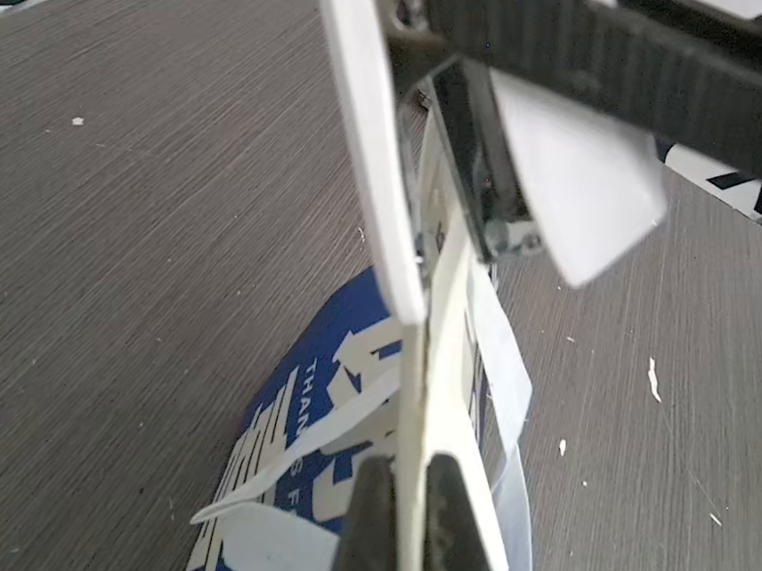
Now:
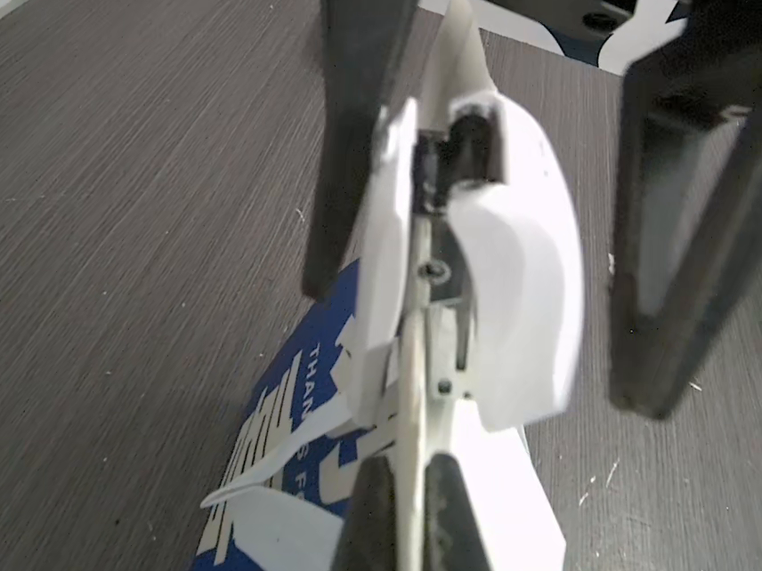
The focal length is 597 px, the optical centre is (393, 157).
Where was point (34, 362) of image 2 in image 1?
[92, 309]
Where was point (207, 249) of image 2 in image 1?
[270, 244]
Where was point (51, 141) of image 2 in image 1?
[145, 99]
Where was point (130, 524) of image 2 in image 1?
[152, 496]
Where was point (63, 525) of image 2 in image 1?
[91, 478]
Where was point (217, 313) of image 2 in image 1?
[268, 310]
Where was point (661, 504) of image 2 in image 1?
out of view
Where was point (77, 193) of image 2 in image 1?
[160, 156]
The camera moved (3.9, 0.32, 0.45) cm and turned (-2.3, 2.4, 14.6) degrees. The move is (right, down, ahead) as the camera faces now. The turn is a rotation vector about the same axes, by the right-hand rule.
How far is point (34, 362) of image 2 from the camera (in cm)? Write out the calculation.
Match in image 1: (92, 309)
Lens distortion: small, but non-square pixels can throw off triangulation
Estimated depth: about 32.8 cm
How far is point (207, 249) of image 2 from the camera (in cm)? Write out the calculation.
Match in image 1: (270, 244)
Lens distortion: small
Corrected for the turn = (270, 244) rotated by (2.3, -2.4, -14.6) degrees = (268, 252)
Parallax in x = 268 - 207 = 61 px
Pixels from centre = 268 - 393 = -125 px
Depth = (focal length * move right - pixels from centre * move ahead) / parallax = (597 * 3.9 - (-125) * 0.45) / 61 = (2328.3 - (-56.25)) / 61 = 2384.55 / 61 = 39.1 cm
